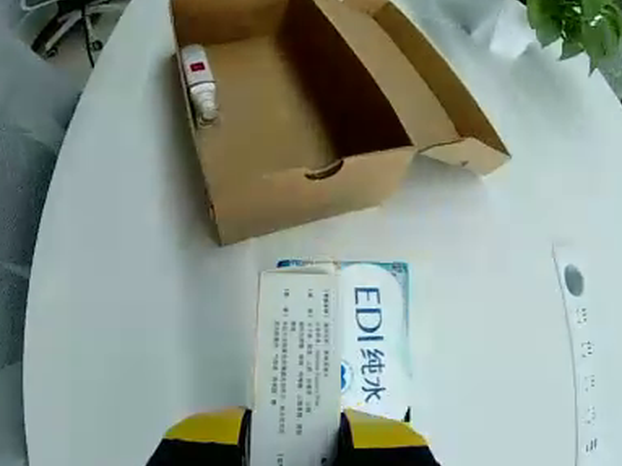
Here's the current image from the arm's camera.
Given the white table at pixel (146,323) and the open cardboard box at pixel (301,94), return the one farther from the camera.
The open cardboard box.
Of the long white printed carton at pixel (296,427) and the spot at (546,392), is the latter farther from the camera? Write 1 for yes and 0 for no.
1
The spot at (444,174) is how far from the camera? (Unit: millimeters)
~354 millimeters.
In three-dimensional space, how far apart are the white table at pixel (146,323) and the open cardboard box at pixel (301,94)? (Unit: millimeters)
~284 millimeters.
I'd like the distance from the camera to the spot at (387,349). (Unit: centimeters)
~20.3 centimeters.
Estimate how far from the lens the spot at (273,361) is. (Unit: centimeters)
~9.7 centimeters.
